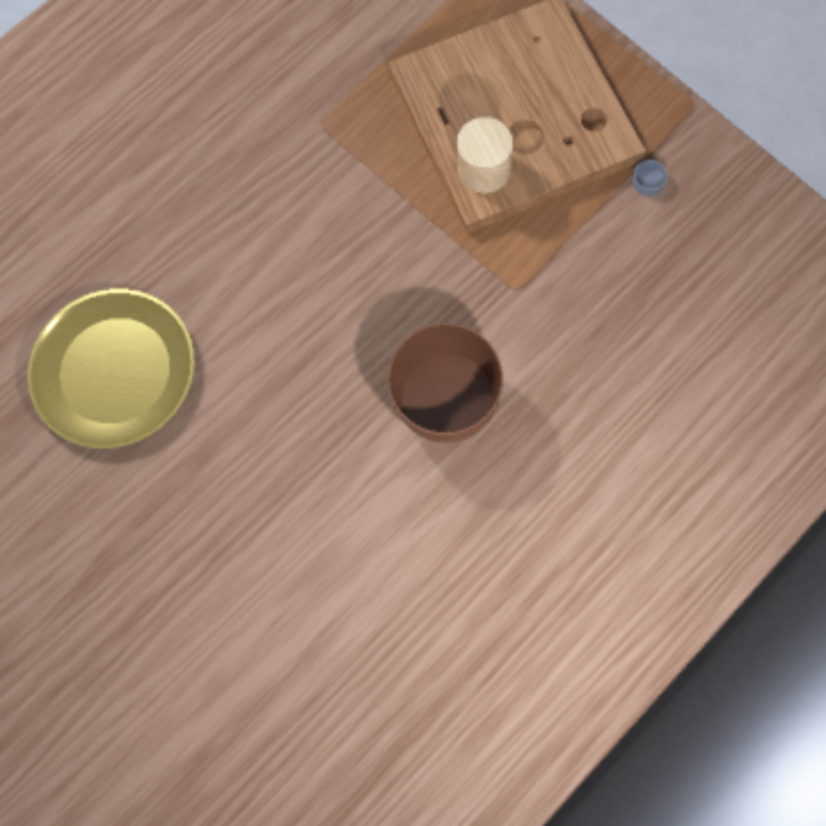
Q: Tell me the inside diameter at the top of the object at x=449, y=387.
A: 10.2 cm.
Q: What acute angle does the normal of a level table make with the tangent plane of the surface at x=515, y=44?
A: 90°.
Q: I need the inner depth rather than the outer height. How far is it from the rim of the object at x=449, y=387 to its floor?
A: 6.7 cm.
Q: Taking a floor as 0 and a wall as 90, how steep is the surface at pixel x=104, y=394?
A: 0°.
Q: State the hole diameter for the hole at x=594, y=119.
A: 2.8 cm.
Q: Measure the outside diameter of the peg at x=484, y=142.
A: 5.4 cm.
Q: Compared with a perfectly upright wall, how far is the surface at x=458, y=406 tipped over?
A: 90°.
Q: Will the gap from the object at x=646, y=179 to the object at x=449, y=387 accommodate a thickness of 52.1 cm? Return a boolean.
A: False
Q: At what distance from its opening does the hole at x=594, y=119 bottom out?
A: 1.6 cm.
